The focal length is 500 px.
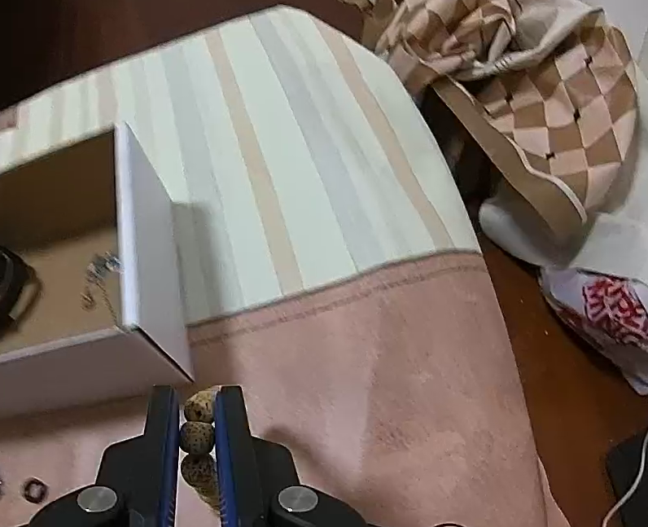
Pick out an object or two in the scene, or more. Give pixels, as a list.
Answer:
- bead bracelet [196,436]

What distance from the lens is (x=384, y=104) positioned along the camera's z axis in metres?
0.319

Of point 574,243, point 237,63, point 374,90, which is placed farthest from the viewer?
point 574,243

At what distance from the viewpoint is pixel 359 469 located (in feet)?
0.680

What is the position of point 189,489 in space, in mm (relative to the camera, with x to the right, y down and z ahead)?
(-57, 104, 207)

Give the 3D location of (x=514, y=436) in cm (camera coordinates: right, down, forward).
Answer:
(9.1, 7.6, 21.1)

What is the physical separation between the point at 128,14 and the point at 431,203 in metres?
1.344

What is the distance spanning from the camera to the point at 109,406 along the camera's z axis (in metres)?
0.229

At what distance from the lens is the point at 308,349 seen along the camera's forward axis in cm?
23.8

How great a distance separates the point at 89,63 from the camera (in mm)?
1150

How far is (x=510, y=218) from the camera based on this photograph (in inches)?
26.91

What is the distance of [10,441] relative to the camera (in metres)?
0.220

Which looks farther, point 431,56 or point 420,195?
point 431,56

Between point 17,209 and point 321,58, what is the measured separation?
230 millimetres

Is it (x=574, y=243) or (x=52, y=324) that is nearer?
(x=52, y=324)

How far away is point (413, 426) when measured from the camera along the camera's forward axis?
21.6cm

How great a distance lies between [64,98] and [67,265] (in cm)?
17.5

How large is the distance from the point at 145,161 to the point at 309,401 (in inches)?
5.77
